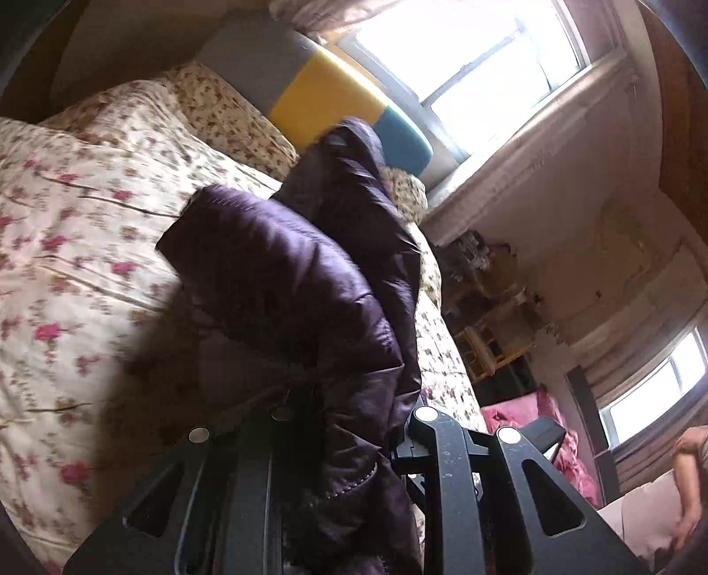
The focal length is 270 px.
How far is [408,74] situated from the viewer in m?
1.051

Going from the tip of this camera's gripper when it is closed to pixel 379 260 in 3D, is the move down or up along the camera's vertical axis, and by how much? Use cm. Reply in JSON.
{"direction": "up", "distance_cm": 5.0}

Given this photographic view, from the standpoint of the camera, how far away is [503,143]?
1.178 meters

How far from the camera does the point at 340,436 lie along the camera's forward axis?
74 millimetres

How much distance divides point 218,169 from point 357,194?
1.843ft

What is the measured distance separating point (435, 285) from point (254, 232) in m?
1.016

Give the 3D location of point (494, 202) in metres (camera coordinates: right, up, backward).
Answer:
(0.869, 0.574, -1.453)

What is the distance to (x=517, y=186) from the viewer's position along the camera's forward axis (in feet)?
4.559

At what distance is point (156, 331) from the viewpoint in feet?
0.713

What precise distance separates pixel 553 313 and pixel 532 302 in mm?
262

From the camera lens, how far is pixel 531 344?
1588 mm

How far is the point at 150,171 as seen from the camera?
301 mm

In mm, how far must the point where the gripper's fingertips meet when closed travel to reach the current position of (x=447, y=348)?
613

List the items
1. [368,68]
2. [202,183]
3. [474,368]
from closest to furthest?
[202,183] < [368,68] < [474,368]

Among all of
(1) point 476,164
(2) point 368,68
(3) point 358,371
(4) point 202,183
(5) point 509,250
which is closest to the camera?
(3) point 358,371

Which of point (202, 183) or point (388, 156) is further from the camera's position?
point (388, 156)

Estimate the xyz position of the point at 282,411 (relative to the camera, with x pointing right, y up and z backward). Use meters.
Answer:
(-0.024, -0.039, -0.083)

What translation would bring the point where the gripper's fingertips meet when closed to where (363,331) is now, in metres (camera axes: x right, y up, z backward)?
(0.004, 0.023, 0.042)

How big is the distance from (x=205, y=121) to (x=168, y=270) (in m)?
0.738

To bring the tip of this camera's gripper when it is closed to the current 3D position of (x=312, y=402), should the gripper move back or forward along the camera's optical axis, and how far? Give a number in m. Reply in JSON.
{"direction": "back", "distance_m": 0.041}

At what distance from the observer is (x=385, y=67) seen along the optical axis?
100.5 cm

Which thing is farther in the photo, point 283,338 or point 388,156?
point 388,156

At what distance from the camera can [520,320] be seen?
1.822m

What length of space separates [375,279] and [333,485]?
0.079m

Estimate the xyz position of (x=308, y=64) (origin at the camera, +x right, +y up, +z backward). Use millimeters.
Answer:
(-159, 811, -691)

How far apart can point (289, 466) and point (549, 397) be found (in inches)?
91.39
